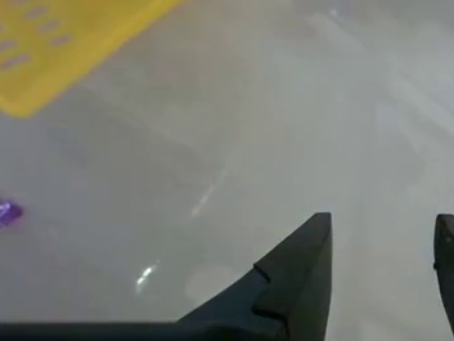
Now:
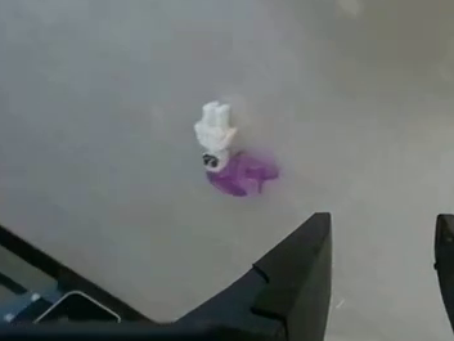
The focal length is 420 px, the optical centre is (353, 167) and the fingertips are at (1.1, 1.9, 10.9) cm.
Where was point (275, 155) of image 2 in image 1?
[16, 199]
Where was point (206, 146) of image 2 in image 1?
out of view
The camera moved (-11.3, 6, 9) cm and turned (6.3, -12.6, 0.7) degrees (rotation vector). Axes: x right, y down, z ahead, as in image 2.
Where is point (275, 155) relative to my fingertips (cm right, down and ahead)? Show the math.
Match in image 1: (16, 199)
Lens distortion: small
With the camera's turn undone = (16, 199) rotated by (-6.3, 12.6, -0.7) degrees = (144, 242)
Parallax in x = 144 - 275 = -131 px
Pixels from centre = 144 - 353 = -209 px
Depth = (focal length × move right - pixels from centre × move ahead) / parallax = (420 × (-11.3) - (-209) × 9) / (-131) = (-4746 - (-1881)) / (-131) = -2865 / (-131) = 21.9 cm
Right of the camera = (x - centre x) × depth / focal length = (275 - 353) × 21.9 / 420 = -4.1 cm
Down from the camera = (y - centre y) × depth / focal length = (155 - 167) × 21.9 / 420 = -0.6 cm
Offset = (right, down, depth) - fingertips = (-4.1, -0.6, 21.9) - (1.1, 1.9, 10.9) = (-5.2, -2.5, 11.0) cm
Between the fingers? no
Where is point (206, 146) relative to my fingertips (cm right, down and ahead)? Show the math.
Match in image 1: out of view, so can't triangulate
Depth ≈ 21.0 cm
Right of the camera = (x - centre x) × depth / focal length = (206 - 353) × 21.0 / 420 = -7.3 cm
Down from the camera = (y - centre y) × depth / focal length = (146 - 167) × 21.0 / 420 = -1.1 cm
Offset = (right, down, depth) - fingertips = (-7.3, -1.1, 21.0) - (1.1, 1.9, 10.9) = (-8.4, -3.0, 10.1) cm
Between the fingers? no
